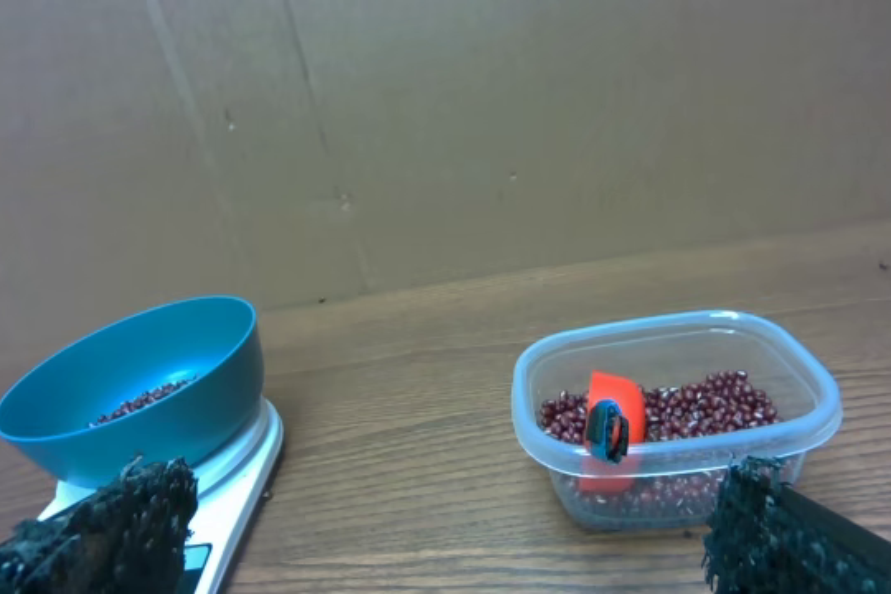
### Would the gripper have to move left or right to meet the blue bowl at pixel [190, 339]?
Left

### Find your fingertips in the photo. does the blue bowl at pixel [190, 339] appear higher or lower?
Higher

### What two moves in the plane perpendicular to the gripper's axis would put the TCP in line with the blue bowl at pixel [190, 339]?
22.7 centimetres to the left / 14.9 centimetres down

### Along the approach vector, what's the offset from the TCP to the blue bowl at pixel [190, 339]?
Approximately 31.8 centimetres

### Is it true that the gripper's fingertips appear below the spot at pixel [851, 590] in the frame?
No

